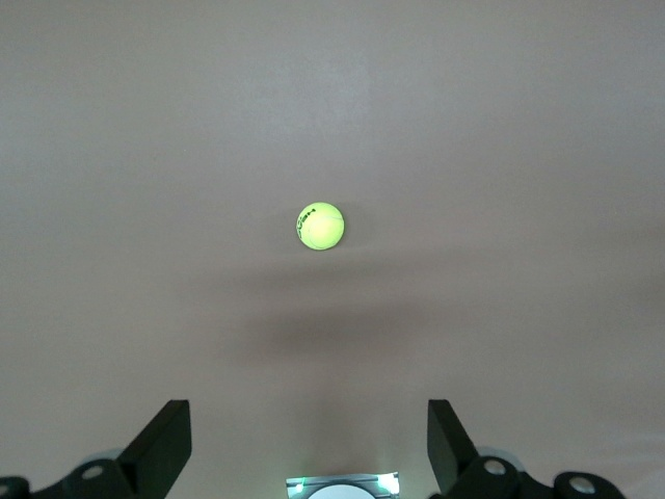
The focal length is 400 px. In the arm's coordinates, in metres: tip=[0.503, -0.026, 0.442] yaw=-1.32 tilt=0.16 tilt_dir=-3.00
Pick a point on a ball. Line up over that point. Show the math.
Ball: pixel (319, 226)
Going straight down, the gripper lands at: (332, 230)
Offset right in the picture ~ -0.017 m
Offset up in the picture ~ 0.006 m
Picture right, in the arm's axes = (cos(yaw), sin(yaw)) = (cos(-1.32), sin(-1.32)) = (0.248, -0.969)
Picture up, in the arm's axes = (-sin(yaw), cos(yaw)) = (0.969, 0.248)
Move = offset right * picture right + offset up * picture up = -0.017 * (0.248, -0.969) + 0.006 * (0.969, 0.248) = (0.002, 0.018) m
Target = tip + move = (0.503, -0.026) + (0.002, 0.018) = (0.505, -0.008) m
Length of the move = sqrt(0.002**2 + 0.018**2) = 0.018 m
Lined up already (within 0.02 m)? 0.018 < 0.02, so yes
